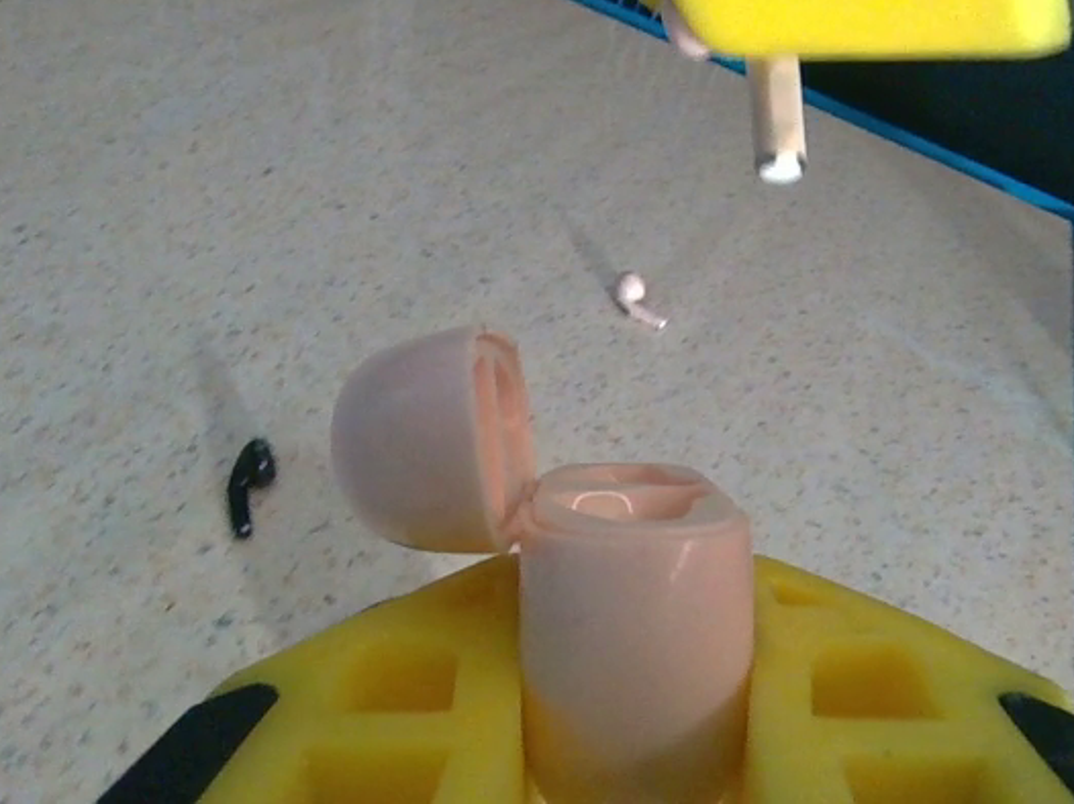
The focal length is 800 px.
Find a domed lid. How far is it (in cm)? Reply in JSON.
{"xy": [423, 437], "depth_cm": 6.4}
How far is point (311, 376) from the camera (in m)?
0.307
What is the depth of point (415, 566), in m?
0.258
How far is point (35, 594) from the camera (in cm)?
22.2
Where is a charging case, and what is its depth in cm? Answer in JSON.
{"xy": [633, 611], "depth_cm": 5.9}
